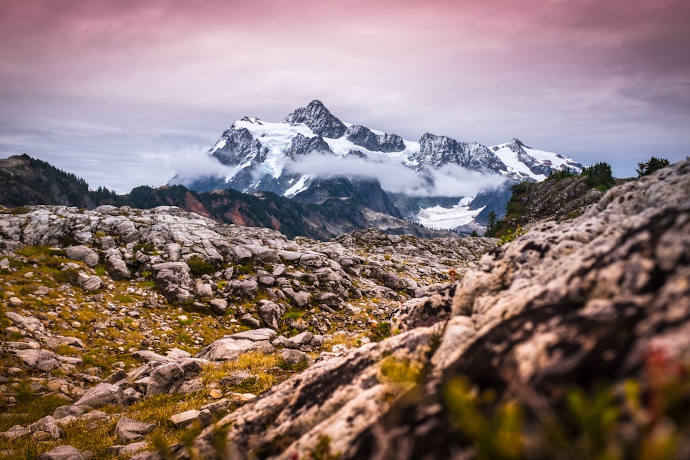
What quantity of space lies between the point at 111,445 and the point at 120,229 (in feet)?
88.2

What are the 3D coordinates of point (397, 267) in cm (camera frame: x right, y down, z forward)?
(631, 454, 4097)

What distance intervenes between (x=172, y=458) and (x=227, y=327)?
58.9 ft

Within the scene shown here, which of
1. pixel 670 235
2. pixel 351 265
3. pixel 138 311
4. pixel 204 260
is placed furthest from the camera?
pixel 351 265

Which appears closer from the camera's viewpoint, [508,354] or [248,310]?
[508,354]

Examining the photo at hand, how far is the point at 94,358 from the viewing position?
15.5 metres

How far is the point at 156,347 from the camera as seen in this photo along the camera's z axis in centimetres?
1784

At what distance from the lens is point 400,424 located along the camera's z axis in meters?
3.95

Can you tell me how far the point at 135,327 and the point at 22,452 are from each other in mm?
10827

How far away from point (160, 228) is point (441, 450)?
113 ft

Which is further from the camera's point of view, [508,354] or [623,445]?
[508,354]

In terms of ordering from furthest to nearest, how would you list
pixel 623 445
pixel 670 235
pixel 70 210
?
1. pixel 70 210
2. pixel 670 235
3. pixel 623 445

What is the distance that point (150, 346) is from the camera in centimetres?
1775

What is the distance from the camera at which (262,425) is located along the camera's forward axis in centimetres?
649

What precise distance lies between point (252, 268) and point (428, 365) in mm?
24816

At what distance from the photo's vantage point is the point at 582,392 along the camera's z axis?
2.99m

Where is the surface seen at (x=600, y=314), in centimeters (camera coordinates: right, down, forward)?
(280, 92, 375)

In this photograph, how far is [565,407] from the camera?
2891mm

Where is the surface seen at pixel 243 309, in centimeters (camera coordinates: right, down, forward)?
(-676, 530, 2289)

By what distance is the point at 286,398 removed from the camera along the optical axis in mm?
6875

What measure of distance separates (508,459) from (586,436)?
545mm

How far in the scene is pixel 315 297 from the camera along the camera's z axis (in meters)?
25.6

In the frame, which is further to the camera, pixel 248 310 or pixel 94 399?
pixel 248 310
